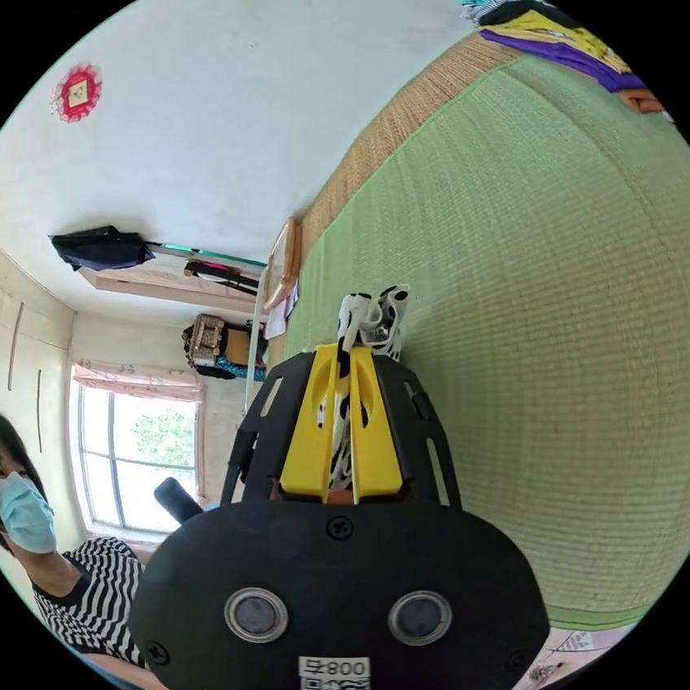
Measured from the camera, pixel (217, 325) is 2.3m away.
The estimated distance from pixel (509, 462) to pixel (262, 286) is 1.3m.
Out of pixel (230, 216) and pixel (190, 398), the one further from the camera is pixel (190, 398).
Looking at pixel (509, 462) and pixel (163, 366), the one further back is pixel (163, 366).
